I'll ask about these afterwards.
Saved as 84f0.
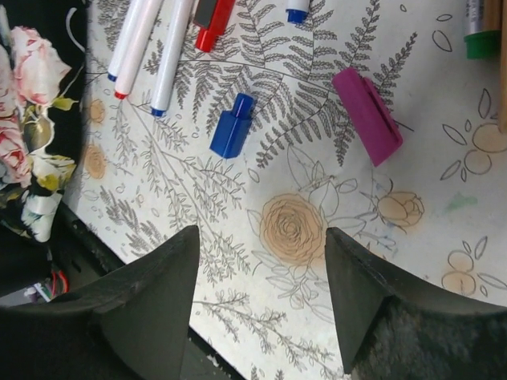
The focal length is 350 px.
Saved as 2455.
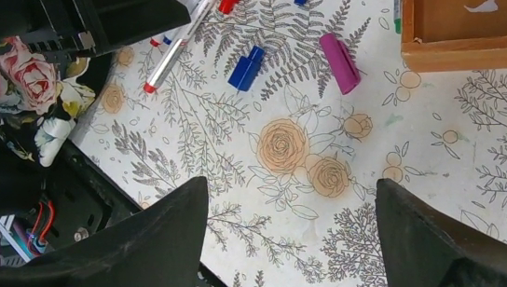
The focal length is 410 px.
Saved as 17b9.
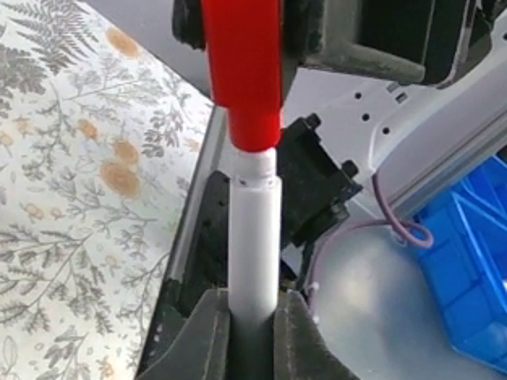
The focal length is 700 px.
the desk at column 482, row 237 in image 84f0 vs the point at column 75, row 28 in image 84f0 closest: desk at column 482, row 237 in image 84f0
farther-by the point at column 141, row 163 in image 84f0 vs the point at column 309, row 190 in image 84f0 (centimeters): 7
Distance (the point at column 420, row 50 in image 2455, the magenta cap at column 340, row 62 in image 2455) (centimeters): 7
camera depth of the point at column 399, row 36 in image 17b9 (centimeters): 17
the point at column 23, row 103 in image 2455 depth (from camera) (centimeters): 39
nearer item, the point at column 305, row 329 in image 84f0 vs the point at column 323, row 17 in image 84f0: point at column 323, row 17 in image 84f0
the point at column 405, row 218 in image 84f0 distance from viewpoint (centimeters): 15
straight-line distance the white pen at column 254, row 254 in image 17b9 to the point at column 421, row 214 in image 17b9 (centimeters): 82
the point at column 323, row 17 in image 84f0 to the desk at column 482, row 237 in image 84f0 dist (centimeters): 11
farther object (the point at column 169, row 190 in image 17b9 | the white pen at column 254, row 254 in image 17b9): point at column 169, row 190 in image 17b9
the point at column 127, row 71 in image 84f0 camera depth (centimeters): 22
